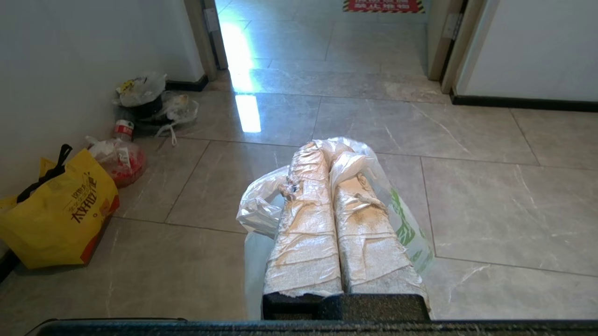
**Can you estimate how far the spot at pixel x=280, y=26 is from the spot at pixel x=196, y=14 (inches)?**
About 35 in, straight-line.

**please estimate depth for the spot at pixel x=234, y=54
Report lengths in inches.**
Estimated at 71 in.

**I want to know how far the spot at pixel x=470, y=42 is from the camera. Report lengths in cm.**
122 cm or so.

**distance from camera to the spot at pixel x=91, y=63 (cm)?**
It's roughly 107 cm from the lens.

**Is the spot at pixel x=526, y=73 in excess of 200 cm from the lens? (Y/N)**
N

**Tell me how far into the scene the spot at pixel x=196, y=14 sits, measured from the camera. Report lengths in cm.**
Somewhere near 136 cm.

